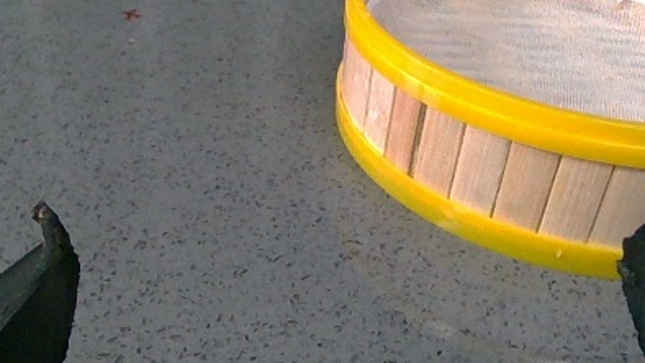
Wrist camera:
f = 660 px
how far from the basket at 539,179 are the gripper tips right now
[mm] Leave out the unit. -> 157
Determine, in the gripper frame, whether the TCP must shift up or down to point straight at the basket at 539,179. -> down
